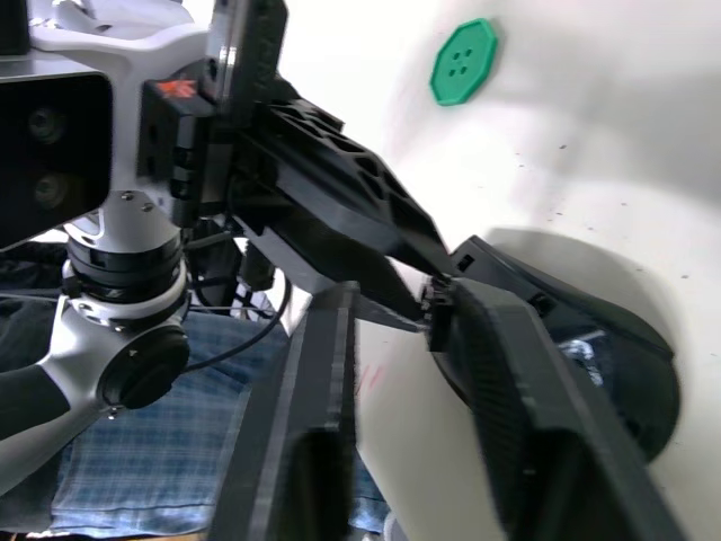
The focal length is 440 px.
the small green dish @ <463, 62> camera range ... 23.3 centimeters.
depth of the point at <61, 431> ... 27.9 centimeters.
distance the small green dish @ <463, 62> to the point at <682, 159> ... 12.8 centimeters.
depth offset the point at <568, 130> relative to the point at <56, 120> ... 7.4 centimeters.
the point at <673, 266> farther than the point at <283, 27> by ... 2.2 centimeters.
depth to the point at <496, 142> ... 21.0 centimeters.
